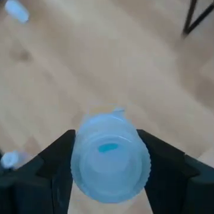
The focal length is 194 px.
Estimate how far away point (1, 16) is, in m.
0.553
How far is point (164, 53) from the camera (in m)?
0.424
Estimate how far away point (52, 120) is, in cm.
47.5
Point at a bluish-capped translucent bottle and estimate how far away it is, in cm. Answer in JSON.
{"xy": [108, 155], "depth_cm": 7.9}
